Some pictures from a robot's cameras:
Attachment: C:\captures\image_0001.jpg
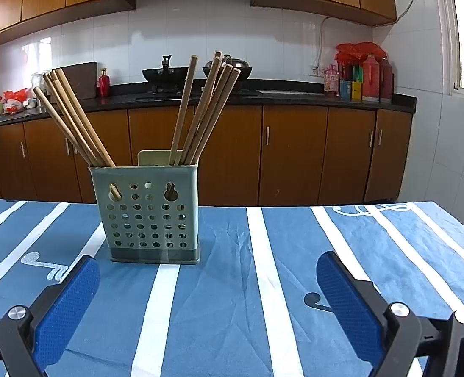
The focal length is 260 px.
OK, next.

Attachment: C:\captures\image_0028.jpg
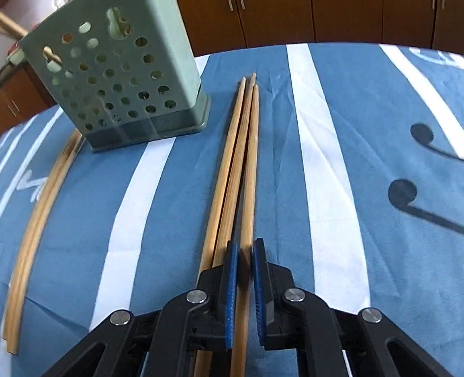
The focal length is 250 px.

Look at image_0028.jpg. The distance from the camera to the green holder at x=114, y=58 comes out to 15 cm.
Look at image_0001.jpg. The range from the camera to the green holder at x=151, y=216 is 32 cm.
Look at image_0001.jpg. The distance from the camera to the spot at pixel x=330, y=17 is 175 cm.
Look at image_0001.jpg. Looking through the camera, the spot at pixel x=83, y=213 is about 46 cm away.
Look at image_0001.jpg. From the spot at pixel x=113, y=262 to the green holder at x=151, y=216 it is 10 cm.
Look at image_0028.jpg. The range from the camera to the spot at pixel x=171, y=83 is 17 cm.
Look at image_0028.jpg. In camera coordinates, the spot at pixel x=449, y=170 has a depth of 13 cm.
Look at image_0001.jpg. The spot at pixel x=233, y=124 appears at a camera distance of 146 cm.
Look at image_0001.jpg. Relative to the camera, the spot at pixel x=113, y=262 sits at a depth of 34 cm.
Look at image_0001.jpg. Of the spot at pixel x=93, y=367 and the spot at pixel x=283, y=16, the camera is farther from the spot at pixel x=283, y=16.
